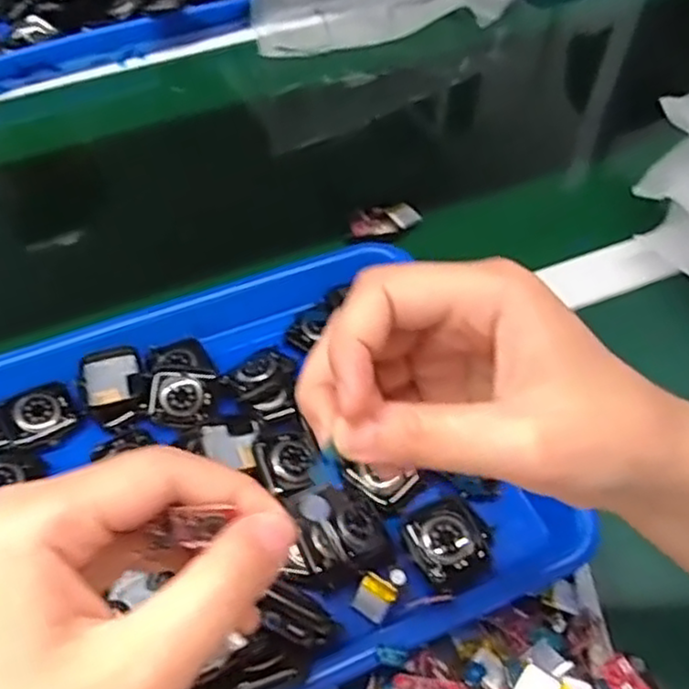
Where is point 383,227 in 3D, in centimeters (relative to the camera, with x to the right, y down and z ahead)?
(2.8, -8.8, 52.6)

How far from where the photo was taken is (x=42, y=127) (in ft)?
3.166

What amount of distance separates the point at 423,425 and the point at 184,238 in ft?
3.370

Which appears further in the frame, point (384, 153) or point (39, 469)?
point (384, 153)

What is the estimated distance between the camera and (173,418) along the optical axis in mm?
397

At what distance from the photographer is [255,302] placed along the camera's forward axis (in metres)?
0.465

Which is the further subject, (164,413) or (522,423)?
(164,413)

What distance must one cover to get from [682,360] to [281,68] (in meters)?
0.529

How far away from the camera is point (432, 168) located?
225.4cm

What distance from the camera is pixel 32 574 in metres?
0.153

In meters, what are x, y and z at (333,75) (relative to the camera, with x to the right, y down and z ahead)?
(-0.014, -0.303, 0.789)

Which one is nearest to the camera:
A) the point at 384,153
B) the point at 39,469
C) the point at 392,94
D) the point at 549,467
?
the point at 549,467

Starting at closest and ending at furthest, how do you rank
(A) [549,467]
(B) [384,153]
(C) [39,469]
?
(A) [549,467]
(C) [39,469]
(B) [384,153]

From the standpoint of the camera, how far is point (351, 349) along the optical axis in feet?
0.667

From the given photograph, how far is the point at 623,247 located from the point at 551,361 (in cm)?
32.5

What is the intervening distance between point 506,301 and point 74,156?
1044 mm

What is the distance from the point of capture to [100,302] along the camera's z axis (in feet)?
3.719

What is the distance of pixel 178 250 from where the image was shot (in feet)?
3.828

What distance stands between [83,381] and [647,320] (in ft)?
1.234

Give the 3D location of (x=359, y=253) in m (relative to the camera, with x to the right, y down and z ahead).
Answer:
(0.009, -0.061, 0.469)

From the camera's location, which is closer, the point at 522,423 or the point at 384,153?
the point at 522,423

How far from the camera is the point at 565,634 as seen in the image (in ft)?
1.115

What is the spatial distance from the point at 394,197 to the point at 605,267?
1.837 meters
